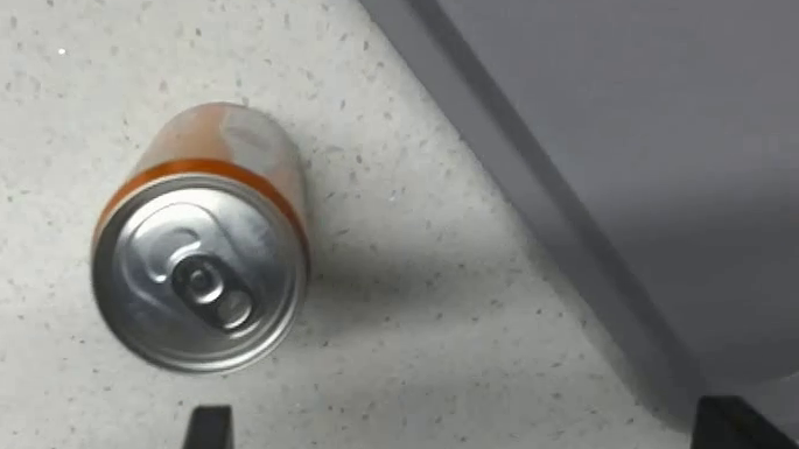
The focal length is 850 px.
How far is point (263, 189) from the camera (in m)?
0.21
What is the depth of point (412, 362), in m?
0.34
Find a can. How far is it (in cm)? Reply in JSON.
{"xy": [198, 233], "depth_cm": 20.8}
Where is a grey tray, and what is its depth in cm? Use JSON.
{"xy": [738, 99], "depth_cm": 29.8}
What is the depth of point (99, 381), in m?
0.34
